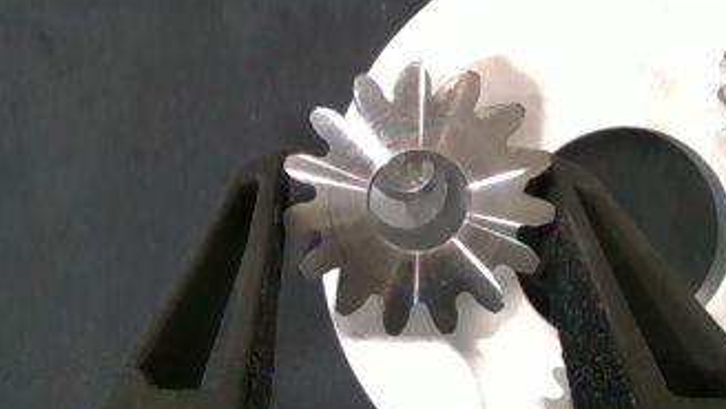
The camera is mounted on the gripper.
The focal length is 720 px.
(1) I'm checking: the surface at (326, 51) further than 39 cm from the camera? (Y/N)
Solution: N
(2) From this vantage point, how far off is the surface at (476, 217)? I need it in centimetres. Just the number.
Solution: 10.9
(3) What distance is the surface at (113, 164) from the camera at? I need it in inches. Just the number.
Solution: 6.6
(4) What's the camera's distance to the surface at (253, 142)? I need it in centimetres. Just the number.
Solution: 16.8
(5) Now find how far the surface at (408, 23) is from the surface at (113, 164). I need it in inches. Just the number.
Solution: 3.0
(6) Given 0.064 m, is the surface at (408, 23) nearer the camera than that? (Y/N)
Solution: N
